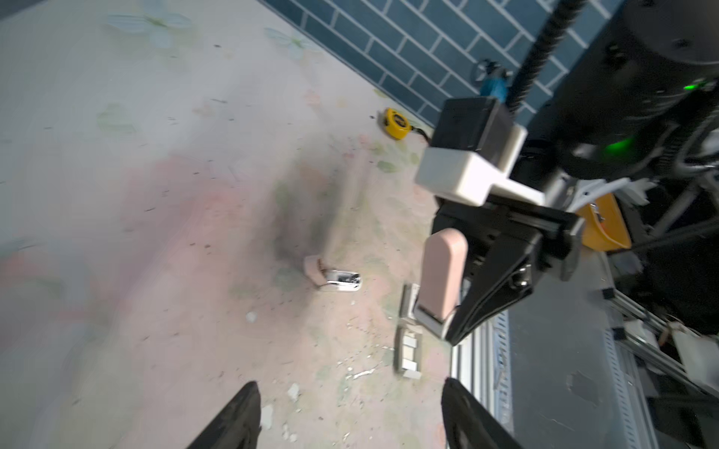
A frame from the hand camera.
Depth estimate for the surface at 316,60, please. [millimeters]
That's 523 millimeters.
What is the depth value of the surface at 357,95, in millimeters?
Maybe 541 millimeters.
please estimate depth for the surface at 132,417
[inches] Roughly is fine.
It's 9 inches away.
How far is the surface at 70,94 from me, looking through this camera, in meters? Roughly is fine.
I'd say 0.30 meters.
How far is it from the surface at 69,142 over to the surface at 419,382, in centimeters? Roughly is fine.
approx 52 centimeters
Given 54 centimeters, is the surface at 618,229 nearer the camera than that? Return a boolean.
false
